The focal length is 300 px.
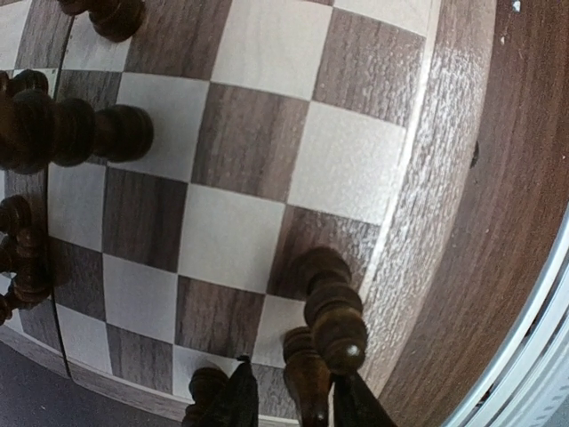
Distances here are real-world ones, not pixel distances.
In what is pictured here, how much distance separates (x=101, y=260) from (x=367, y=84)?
0.105 metres

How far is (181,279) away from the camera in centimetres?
9.3

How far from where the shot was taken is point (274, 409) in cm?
11.0

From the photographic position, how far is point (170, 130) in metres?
0.081

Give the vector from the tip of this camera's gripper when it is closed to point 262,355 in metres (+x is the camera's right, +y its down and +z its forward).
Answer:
(-0.012, -0.004, 0.009)

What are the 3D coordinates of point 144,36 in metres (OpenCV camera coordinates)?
(-0.046, -0.057, 0.073)

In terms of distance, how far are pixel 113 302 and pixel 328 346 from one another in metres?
0.085

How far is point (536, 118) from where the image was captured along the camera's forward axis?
0.335 feet

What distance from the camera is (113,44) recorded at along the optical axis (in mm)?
73

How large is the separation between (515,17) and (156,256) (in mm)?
182

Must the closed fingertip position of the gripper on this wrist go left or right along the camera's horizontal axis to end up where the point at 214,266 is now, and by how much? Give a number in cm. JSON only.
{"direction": "left", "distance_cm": 2.6}

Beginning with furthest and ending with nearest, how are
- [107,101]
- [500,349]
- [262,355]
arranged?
[500,349] > [262,355] > [107,101]

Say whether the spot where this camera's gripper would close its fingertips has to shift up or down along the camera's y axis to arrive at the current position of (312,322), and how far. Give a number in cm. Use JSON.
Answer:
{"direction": "up", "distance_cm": 3.0}

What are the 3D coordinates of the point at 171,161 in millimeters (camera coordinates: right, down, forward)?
(-36, -18, 83)

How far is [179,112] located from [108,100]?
0.026 metres

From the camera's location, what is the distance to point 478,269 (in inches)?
4.76

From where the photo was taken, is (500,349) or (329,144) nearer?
(329,144)

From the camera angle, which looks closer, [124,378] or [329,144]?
[329,144]

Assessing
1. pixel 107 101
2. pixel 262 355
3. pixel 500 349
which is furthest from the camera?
pixel 500 349

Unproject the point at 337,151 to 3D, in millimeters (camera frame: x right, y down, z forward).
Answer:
(13, -20, 83)

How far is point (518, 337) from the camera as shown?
0.434ft

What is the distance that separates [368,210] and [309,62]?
0.153 feet

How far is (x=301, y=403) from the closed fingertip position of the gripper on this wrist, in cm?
2.3

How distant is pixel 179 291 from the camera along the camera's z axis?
9.5 cm

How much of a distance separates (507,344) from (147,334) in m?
0.186

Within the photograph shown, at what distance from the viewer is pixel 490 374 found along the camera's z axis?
0.456ft
